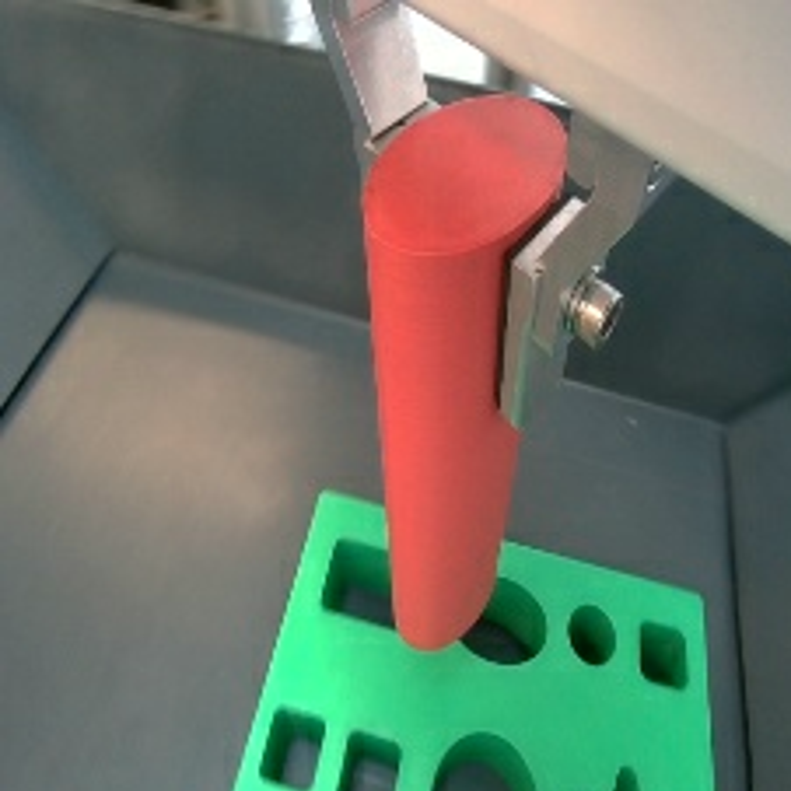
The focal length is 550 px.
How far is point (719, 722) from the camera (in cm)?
33.4
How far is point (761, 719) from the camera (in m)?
0.323
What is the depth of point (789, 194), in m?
0.066
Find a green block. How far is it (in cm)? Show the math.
Pixel: (603, 705)
Endpoints: (264, 694), (705, 694)
Size in pixels = 705 - 264 = 441 px
Actual size ≈ 23.2 cm
Depth = focal length · actual size / size in pixels = 550 · 23.2 / 441 = 28.9 cm
